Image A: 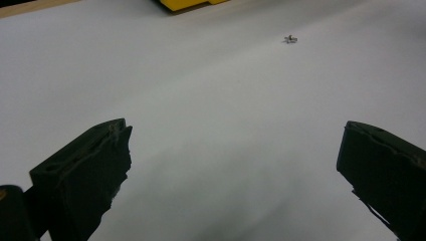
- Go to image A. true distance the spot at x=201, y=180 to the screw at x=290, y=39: 8.5 inches
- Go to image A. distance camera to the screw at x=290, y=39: 10.9 inches
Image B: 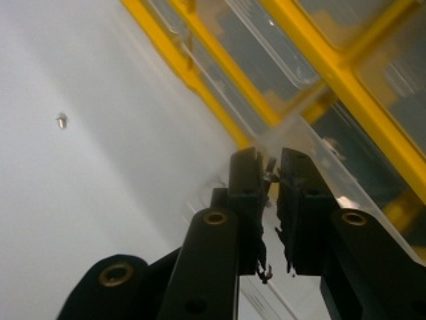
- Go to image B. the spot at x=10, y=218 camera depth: 12.5 inches
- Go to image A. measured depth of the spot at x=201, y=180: 6.3 inches
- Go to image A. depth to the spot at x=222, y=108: 8.0 inches
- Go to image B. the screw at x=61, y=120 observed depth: 13.3 inches
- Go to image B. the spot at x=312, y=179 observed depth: 3.3 inches
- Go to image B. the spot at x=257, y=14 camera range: 6.1 inches
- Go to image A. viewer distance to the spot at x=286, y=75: 9.2 inches
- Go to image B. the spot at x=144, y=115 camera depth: 13.7 inches
